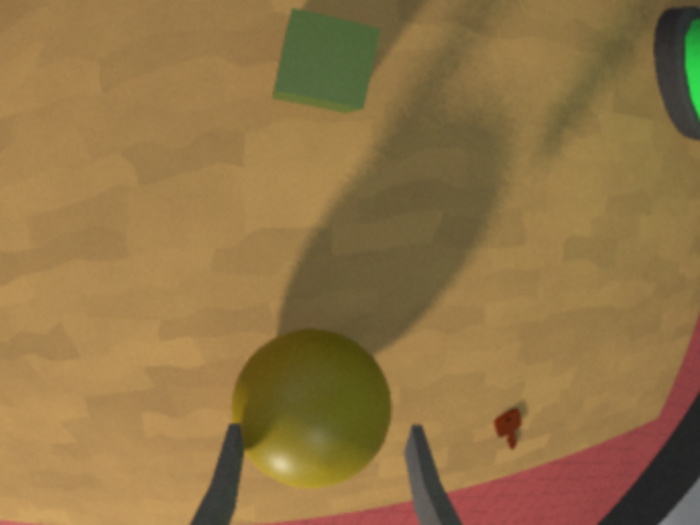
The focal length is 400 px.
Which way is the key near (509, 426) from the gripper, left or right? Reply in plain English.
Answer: To bring the tool in line with the key near (509, 426), nudge it right.
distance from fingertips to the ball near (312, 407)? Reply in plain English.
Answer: Measured from the fingertips, the ball near (312, 407) is 1.9 cm away.
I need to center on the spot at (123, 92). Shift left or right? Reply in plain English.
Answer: Relative to the gripper, the spot at (123, 92) is on the left.
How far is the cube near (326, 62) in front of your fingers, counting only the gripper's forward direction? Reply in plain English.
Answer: Along the tool axis, the cube near (326, 62) sits beyond the tool tip by 4.2 cm.
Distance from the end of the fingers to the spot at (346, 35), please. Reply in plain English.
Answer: The distance separating the spot at (346, 35) from the fingertips is 14.0 cm.
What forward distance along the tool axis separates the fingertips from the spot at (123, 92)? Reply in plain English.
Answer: Counting only the direction the gripper points, the spot at (123, 92) is ahead of the jaw tips by 6.1 cm.
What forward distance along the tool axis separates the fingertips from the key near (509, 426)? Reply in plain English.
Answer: The key near (509, 426) lies ahead of the gripper tips, along the gripper axis, by 6.2 cm.
